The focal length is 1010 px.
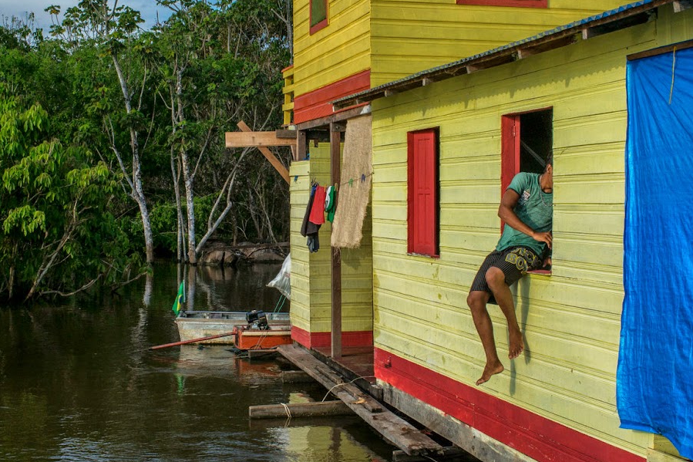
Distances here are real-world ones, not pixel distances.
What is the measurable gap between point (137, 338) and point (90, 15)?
24308mm

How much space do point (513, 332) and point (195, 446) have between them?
15.2 feet

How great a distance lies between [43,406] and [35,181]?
10111 millimetres

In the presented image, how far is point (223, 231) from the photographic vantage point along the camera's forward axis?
150 ft

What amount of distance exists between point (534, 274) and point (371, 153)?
4727 mm

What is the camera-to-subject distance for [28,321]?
22.5 meters

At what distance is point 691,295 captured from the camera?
6.25 meters

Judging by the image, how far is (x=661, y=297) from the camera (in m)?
6.55

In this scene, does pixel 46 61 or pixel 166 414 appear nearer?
pixel 166 414

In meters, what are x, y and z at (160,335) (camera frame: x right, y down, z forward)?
(-3.77, 2.11, 20.39)

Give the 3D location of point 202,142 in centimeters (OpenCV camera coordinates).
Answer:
(-545, -335, 3803)

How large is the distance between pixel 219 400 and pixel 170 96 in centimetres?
2591

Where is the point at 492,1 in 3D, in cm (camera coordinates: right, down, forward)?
(194, -307, 1352)

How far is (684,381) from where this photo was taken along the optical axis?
6322 mm

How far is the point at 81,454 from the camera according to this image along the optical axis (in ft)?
37.0

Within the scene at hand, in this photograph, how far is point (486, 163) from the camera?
30.3ft

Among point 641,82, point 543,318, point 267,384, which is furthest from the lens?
point 267,384

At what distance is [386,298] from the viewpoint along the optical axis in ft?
40.2

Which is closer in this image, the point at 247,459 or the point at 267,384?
the point at 247,459

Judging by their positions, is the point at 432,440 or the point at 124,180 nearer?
the point at 432,440

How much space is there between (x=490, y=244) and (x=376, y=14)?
16.3 feet

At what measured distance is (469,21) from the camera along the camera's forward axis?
43.9ft

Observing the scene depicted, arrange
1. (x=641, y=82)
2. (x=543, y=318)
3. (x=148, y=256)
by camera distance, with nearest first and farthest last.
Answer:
(x=641, y=82) < (x=543, y=318) < (x=148, y=256)
